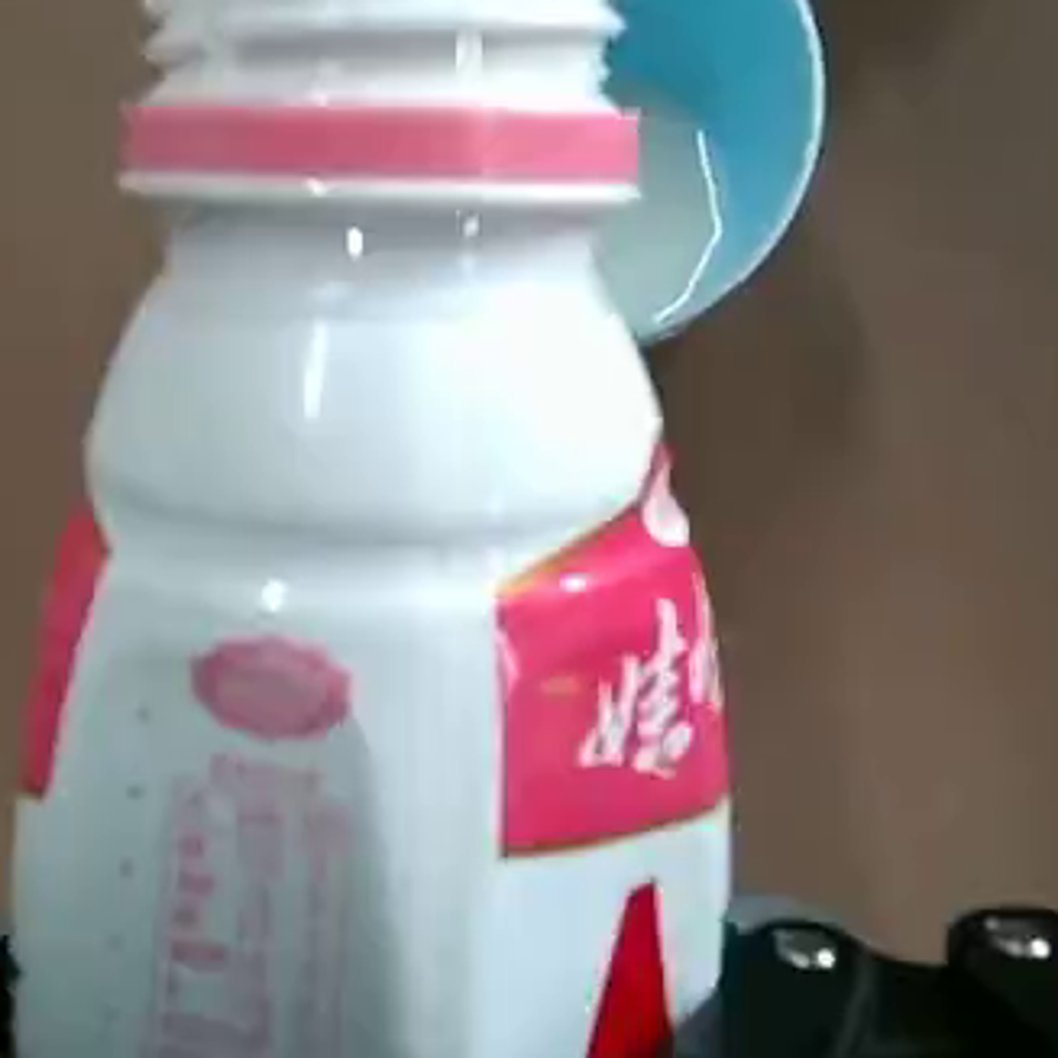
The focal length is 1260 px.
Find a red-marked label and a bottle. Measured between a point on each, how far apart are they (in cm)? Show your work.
Red-marked label: at (606, 651), depth ≈ 8.8 cm
Bottle: at (370, 829), depth ≈ 8.3 cm
Difference in the image plane ≈ 1.9 cm
Depth difference = 8.8 - 8.3 = 0.5 cm
Straight-line distance = √(difference in the image plane² + depth difference²) = √(1.9² + 0.5²) = 2.0 cm
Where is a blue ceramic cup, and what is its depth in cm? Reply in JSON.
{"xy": [716, 59], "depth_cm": 19.6}
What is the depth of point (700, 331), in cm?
25.7
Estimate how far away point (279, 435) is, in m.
0.084
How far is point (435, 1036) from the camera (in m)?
0.084
